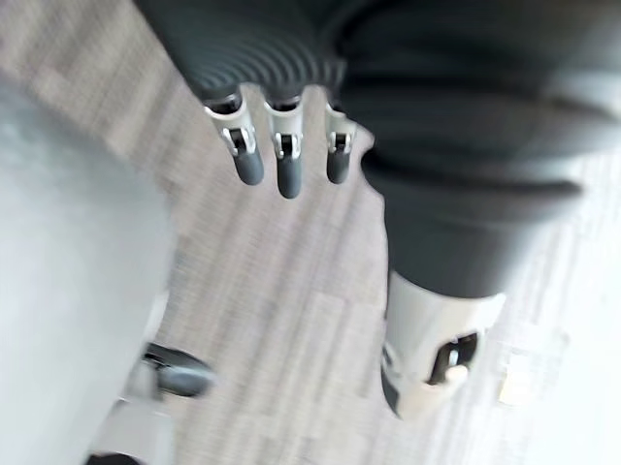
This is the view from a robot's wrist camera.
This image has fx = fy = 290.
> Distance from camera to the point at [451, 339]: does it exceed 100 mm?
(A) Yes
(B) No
B
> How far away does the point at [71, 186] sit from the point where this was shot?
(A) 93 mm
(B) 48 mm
A
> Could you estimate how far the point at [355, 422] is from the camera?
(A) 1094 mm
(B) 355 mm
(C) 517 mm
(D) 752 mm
D
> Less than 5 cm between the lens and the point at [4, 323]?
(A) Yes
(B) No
B
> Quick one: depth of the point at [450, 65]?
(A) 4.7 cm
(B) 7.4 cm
A
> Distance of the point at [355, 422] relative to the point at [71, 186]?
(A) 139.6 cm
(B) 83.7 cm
B
